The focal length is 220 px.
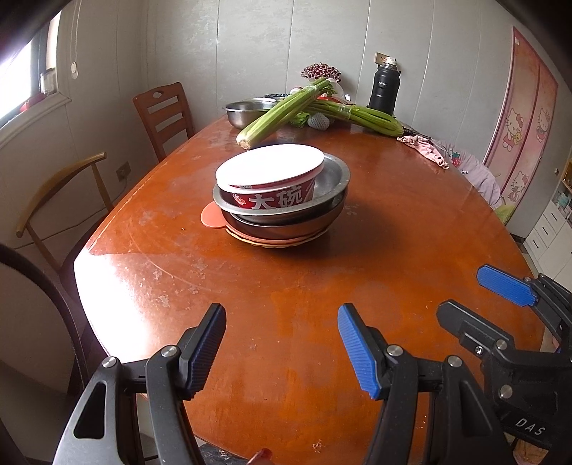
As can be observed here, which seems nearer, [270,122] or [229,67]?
[270,122]

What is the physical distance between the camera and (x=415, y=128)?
3.444ft

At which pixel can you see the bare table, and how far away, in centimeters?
(286,286), 21.1 centimeters

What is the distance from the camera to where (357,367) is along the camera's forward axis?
83 mm

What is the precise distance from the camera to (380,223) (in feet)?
0.950

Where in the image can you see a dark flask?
(384, 88)

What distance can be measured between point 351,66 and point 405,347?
4.255ft

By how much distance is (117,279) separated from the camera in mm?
199

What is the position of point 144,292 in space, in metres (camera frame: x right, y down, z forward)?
(-0.145, 0.044, 0.192)

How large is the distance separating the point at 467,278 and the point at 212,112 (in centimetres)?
140.8

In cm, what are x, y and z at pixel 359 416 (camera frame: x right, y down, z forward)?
(6.0, 13.1, 12.9)

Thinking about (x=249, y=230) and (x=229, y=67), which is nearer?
(x=249, y=230)

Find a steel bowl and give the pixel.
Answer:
[247,109]

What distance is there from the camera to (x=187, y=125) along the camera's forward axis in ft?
3.557

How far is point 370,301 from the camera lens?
204mm

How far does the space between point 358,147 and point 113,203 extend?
1190mm

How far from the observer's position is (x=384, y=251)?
0.251 metres

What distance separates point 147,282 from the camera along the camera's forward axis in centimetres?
20.1

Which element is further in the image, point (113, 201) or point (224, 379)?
point (113, 201)

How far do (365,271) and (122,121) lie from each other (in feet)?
4.452
